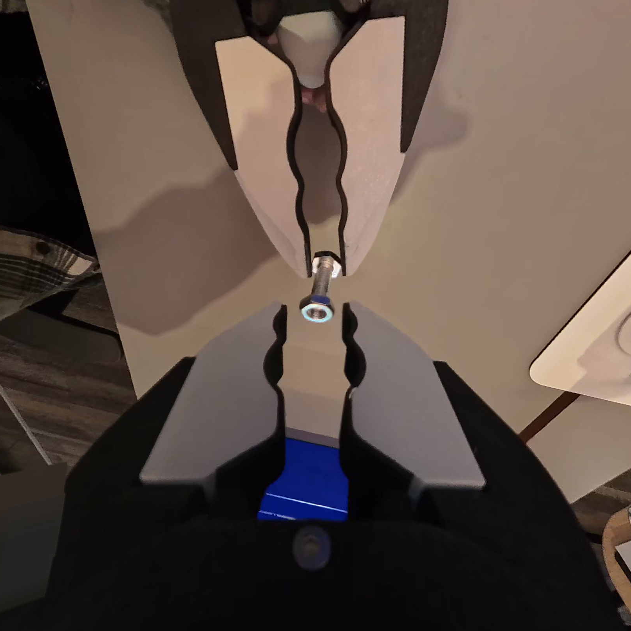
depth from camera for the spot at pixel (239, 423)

roughly 7.3 cm

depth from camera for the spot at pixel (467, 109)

roughly 24.1 cm

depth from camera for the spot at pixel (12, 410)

roughly 205.7 cm

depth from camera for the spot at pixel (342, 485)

roughly 46.4 cm

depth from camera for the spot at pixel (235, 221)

roughly 31.8 cm

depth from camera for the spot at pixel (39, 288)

roughly 31.9 cm

